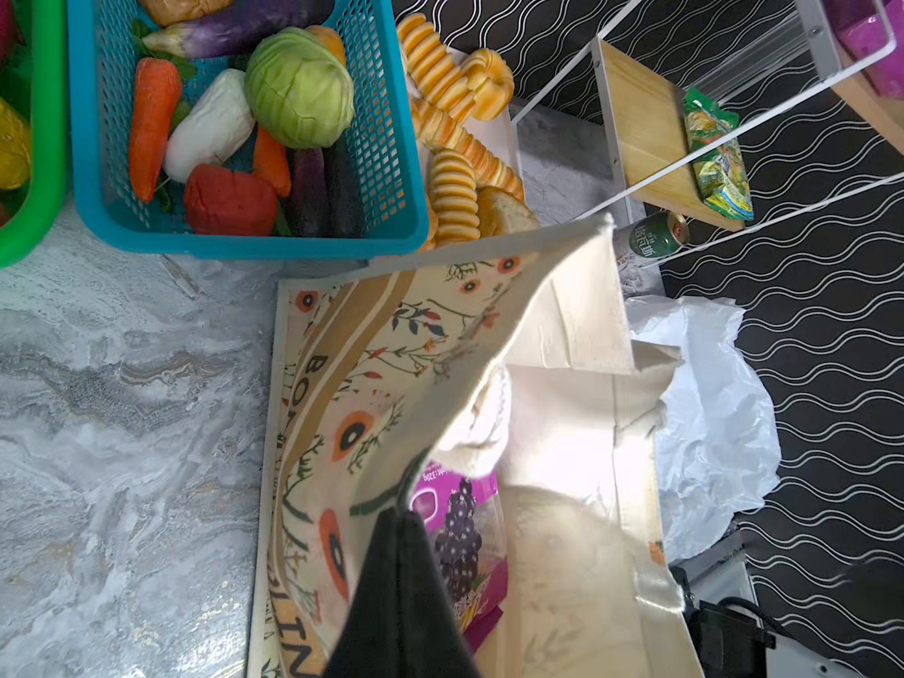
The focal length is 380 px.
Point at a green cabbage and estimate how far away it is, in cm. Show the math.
Location: (298, 83)
Opposite edges: (263, 127), (334, 56)
Span in pixels = √((334 − 263)² + (127 − 56)²) = 100 px
Physical span ≈ 8.6 cm
Distance = focal length × physical span / span in pixels = 380 × 8.6 / 100 = 32.7 cm
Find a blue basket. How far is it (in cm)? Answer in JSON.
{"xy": [103, 194], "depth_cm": 24.4}
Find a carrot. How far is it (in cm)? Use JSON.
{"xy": [159, 86], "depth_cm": 32.5}
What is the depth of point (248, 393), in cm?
35.5
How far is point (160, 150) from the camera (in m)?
0.31
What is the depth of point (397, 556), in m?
0.08
